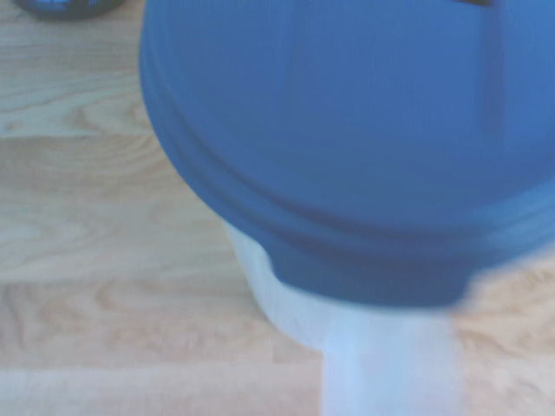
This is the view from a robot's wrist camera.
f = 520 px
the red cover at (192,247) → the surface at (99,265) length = Not in this picture
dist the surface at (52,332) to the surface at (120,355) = 4.4 cm
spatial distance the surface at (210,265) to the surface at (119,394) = 8.7 cm
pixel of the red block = Not in this picture
